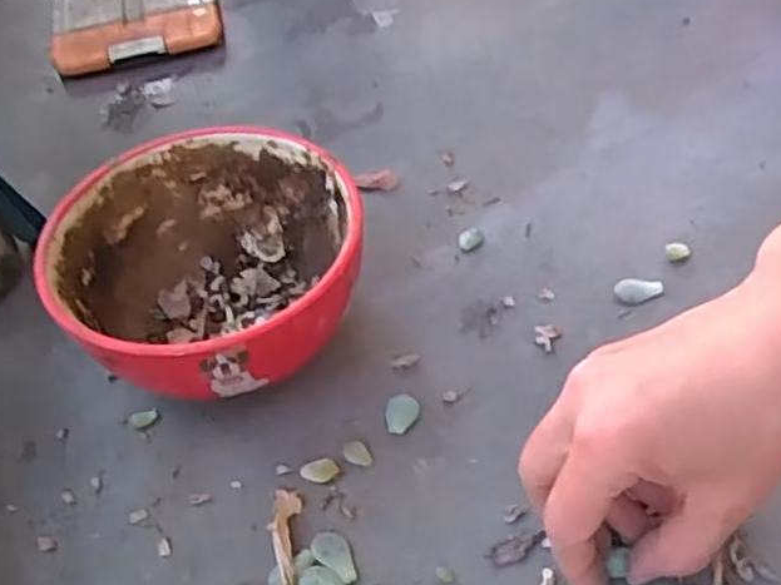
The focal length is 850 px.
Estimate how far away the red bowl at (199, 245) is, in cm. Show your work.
Opposite edges: (34, 261), (362, 261)
Physical size ~ 15.7 cm
Size in pixels = 362 - 34 = 328 px
Distance from the camera = focal length * physical size / size in pixels = 850 * 15.7 / 328 = 40.7 cm
